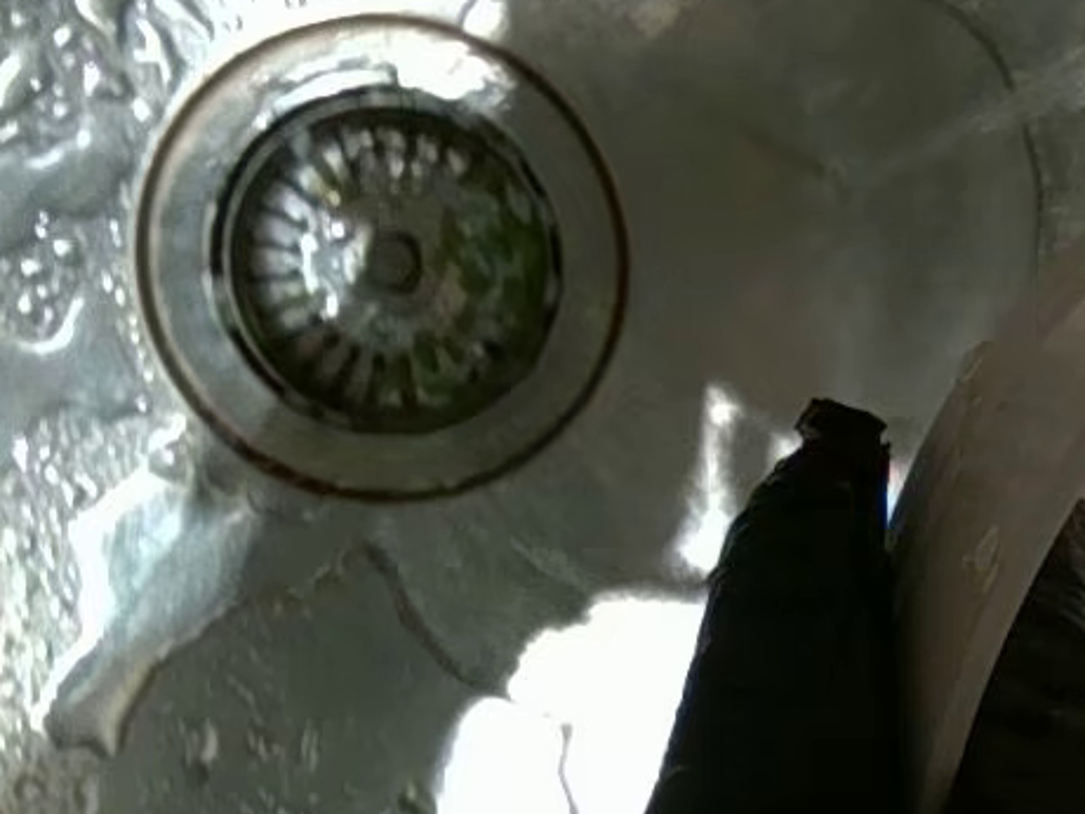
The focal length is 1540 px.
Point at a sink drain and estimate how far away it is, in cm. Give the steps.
Position in the image: (375, 201)
Edges: (140, 258), (622, 258)
Span in the image = 622 - 140 = 482 px
Physical span ~ 11.5 cm
Depth = focal length * physical span / span in the image = 1540 * 11.5 / 482 = 36.7 cm
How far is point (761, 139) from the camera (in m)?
0.381
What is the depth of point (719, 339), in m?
0.389
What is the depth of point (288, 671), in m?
0.390
